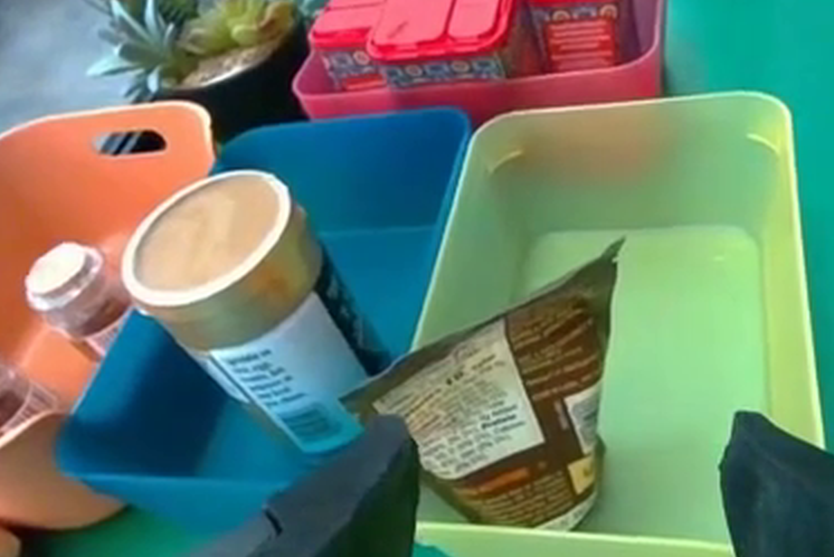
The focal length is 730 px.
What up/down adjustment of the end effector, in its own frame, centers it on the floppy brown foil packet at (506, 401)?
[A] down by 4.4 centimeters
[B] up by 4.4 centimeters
A
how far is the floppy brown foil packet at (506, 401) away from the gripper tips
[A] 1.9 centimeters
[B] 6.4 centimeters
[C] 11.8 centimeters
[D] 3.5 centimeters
C
